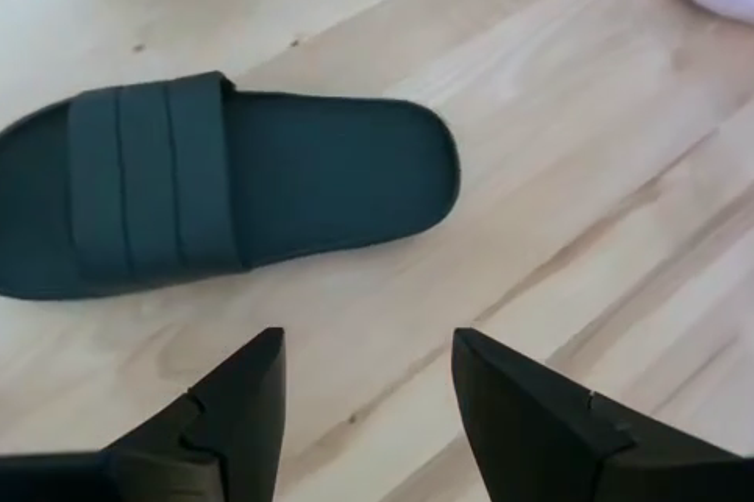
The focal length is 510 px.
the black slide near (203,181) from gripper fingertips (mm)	122
